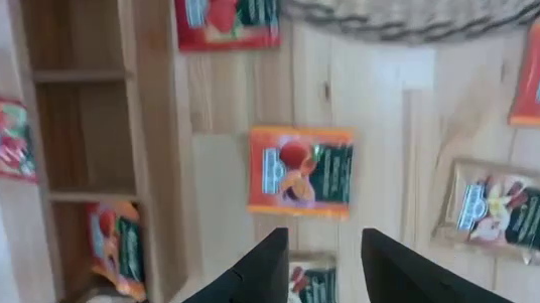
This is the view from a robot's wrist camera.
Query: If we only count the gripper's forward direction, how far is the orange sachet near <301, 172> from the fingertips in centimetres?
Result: 13.1
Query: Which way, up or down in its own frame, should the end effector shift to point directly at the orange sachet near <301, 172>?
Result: down
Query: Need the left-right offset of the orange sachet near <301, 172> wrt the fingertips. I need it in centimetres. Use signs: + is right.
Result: -0.5
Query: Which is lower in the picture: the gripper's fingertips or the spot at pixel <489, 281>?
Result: the spot at pixel <489, 281>
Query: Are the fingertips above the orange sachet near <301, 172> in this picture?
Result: no
